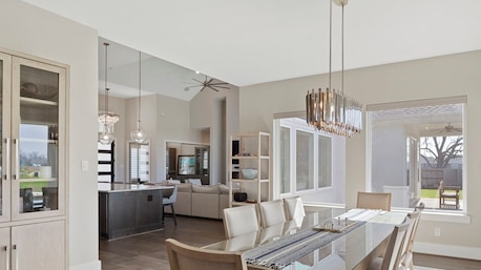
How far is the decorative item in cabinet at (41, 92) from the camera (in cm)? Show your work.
Edge pixels: (20, 88), (57, 94)
Actual span ≈ 33.8 cm
Span in pixels = √((57 − 20)² + (94 − 88)²) = 37 px
Focal length ≈ 320 px
Distance = focal length × actual span / span in pixels = 320 × 33.8 / 37 = 292.3 cm
